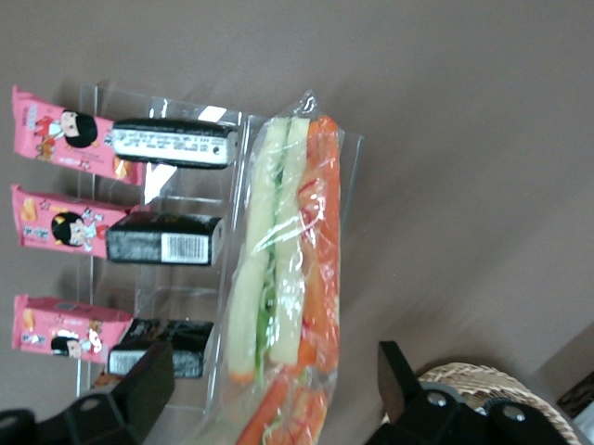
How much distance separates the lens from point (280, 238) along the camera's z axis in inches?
7.05

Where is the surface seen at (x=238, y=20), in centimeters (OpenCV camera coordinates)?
(-6.0, -19.5, 34.1)

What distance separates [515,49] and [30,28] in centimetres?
47.3

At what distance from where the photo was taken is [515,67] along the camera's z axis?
36.1cm

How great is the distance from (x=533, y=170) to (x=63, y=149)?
1.528ft

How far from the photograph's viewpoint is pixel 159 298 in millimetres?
410

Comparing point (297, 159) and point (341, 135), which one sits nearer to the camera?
point (297, 159)

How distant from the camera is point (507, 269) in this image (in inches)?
16.55

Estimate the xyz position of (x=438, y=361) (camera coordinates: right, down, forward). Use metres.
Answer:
(0.174, 0.175, 0.451)

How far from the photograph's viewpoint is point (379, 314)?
43.0cm

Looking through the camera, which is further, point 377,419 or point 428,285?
point 377,419

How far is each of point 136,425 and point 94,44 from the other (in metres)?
0.363

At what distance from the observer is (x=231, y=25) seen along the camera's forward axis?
0.342m

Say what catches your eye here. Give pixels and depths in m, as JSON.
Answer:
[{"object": "sandwich", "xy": [283, 287], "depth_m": 0.177}]

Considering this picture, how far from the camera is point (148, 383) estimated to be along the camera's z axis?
0.117 metres

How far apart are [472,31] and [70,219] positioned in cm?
42.2

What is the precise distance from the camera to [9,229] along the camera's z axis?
1.267 ft

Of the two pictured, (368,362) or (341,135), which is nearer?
(341,135)
